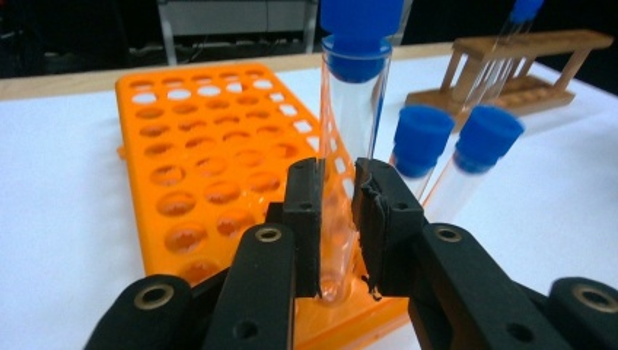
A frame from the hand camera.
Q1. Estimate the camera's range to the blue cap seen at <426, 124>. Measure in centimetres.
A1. About 9.0 cm.

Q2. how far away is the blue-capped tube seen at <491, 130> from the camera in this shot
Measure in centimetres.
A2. It's about 9.4 cm away.

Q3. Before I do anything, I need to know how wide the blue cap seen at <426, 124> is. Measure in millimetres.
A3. roughly 14 mm

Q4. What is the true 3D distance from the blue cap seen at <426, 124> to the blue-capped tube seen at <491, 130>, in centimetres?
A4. roughly 2.1 cm

